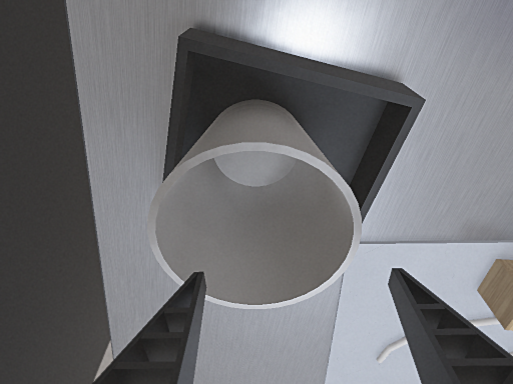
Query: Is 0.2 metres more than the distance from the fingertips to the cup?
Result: Yes
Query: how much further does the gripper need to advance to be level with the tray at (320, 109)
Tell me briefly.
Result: Roughly 0.104 metres ahead of the tips.
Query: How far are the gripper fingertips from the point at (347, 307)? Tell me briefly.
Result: Approximately 0.188 metres.
